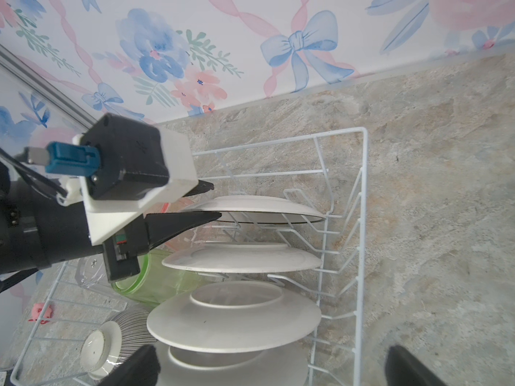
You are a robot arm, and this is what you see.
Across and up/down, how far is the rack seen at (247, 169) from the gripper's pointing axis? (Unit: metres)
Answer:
left by 0.041 / down by 0.045
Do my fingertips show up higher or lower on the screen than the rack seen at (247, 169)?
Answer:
lower
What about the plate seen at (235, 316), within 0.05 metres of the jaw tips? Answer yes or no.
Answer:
no
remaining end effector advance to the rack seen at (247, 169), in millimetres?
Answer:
396
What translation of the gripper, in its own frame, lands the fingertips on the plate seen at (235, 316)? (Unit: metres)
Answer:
left by 0.029 / down by 0.078 / forward by 0.091
